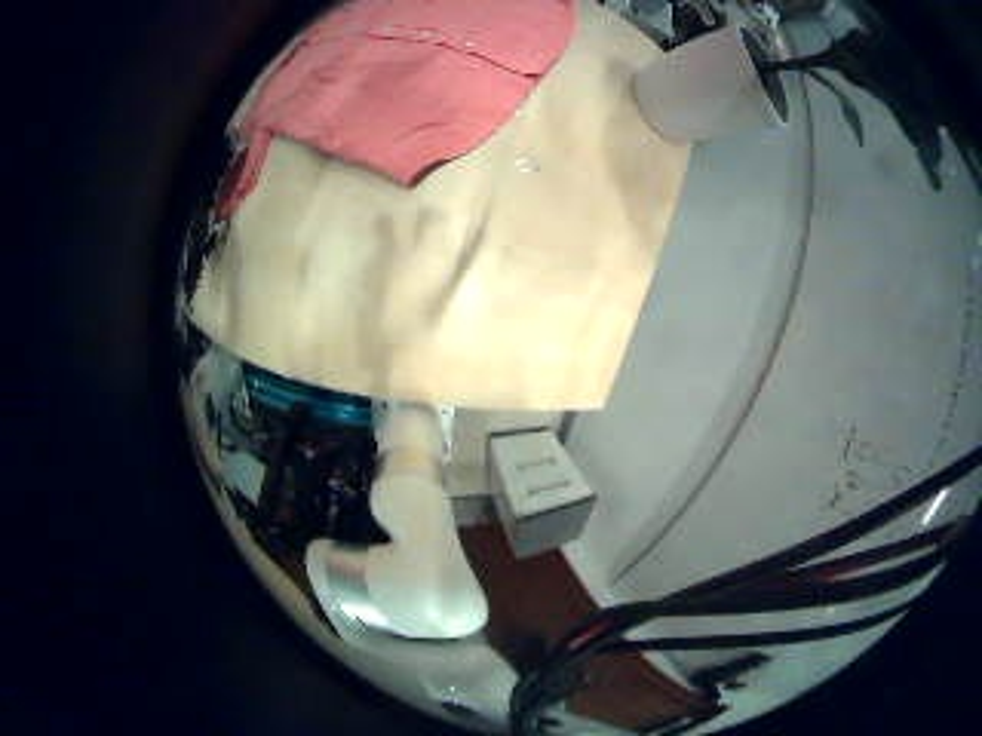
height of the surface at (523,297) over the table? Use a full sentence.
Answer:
Measured up from the table, the surface at (523,297) is at 0.000 metres.
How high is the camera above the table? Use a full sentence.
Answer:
The camera is 0.307 metres above the table.
